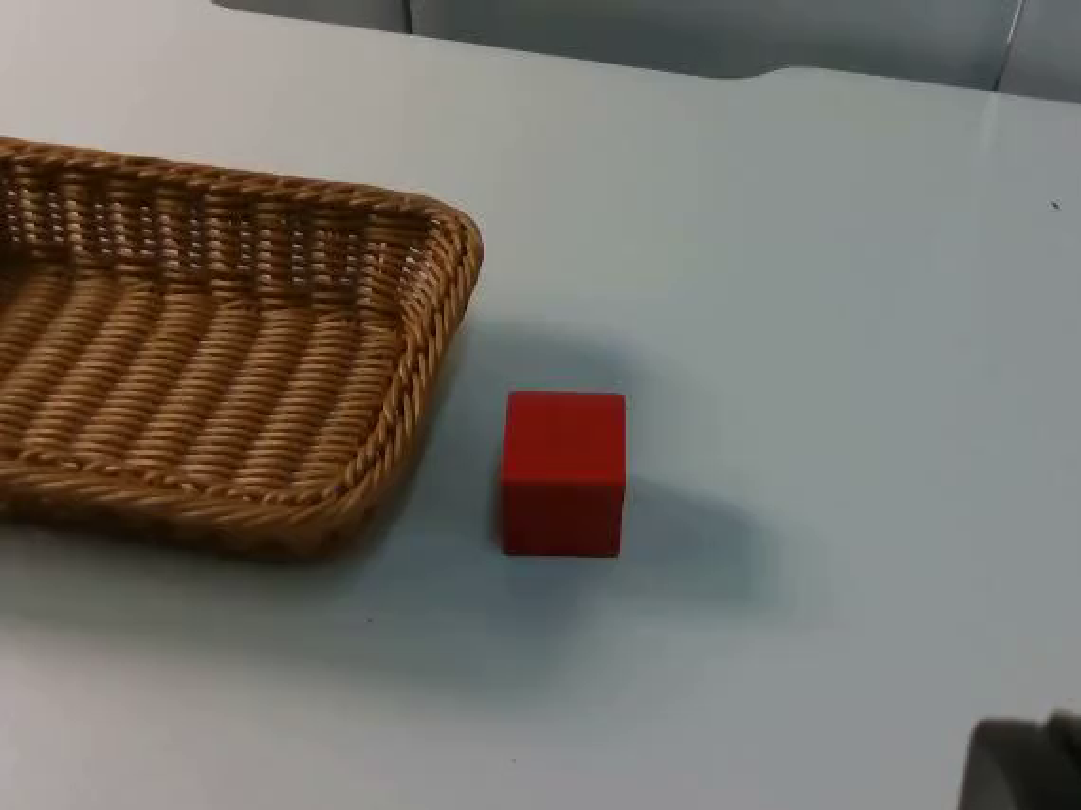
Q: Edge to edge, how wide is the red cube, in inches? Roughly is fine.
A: 2 inches
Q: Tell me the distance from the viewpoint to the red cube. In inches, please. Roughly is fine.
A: 18 inches
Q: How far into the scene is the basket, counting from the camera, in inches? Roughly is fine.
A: 22 inches
